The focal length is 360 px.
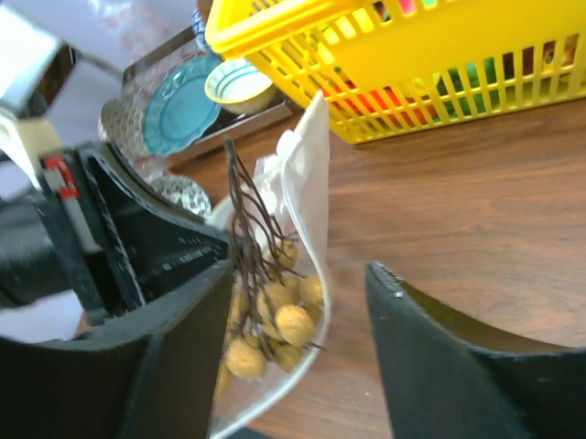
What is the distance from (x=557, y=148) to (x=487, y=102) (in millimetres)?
82

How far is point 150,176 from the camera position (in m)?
0.685

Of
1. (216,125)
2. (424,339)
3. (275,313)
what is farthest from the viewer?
(216,125)

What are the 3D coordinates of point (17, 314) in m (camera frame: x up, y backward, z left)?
(-0.162, -0.646, 0.513)

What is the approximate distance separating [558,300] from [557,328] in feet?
0.082

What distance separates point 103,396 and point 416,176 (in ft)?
1.378

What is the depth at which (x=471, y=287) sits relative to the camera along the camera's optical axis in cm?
35.8

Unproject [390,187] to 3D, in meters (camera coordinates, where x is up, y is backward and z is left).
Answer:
(0.046, -0.443, -0.111)

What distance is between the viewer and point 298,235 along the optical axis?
250 mm

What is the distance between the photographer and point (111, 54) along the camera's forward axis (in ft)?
2.412

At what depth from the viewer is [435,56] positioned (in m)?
0.315

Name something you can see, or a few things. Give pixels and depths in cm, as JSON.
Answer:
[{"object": "bag", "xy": [307, 165], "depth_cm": 21.6}]

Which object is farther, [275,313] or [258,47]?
[258,47]

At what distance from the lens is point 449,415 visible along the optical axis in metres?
0.068

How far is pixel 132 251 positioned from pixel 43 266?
1.68 inches

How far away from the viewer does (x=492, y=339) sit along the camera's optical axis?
0.068 m

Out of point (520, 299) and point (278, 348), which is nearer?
point (278, 348)

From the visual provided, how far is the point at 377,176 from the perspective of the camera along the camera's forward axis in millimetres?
457
